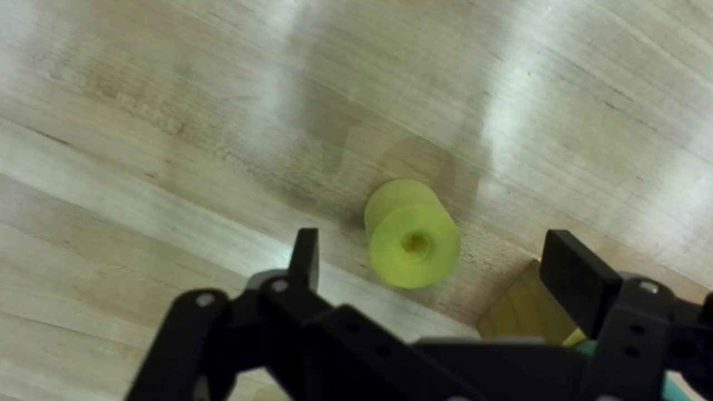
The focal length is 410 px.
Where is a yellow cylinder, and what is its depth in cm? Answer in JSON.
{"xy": [412, 230], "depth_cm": 16.3}
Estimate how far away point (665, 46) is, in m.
0.18
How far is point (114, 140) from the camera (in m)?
0.18
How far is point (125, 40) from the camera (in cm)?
17.2
